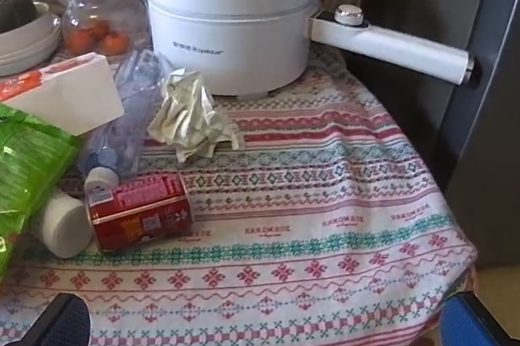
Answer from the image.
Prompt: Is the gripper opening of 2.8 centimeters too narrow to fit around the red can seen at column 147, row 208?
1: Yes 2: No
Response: 1

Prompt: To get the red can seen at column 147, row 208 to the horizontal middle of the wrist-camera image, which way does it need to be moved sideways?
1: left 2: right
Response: 2

